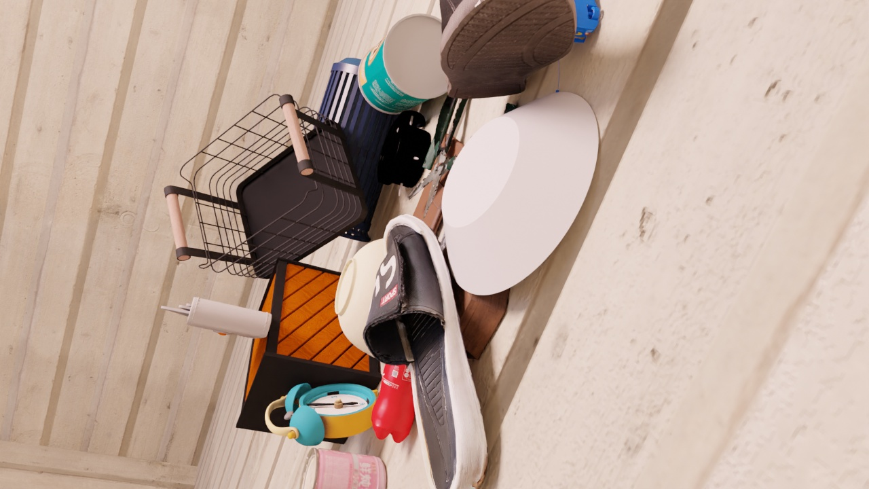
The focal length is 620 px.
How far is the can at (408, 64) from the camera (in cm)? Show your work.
Edge pixels: (403, 17), (402, 111)
Physical size ~ 12.2 cm
Size in the image = sqrt((403 - 402)**2 + (111 - 17)**2) = 94 px
Depth = focal length * physical size / size in the image = 620 * 12.2 / 94 = 80.5 cm
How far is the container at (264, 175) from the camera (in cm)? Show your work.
Edge pixels: (174, 252), (346, 143)
Physical size ~ 27.1 cm
Size in the image = sqrt((346 - 174)**2 + (252 - 143)**2) = 204 px
Depth = focal length * physical size / size in the image = 620 * 27.1 / 204 = 82.4 cm
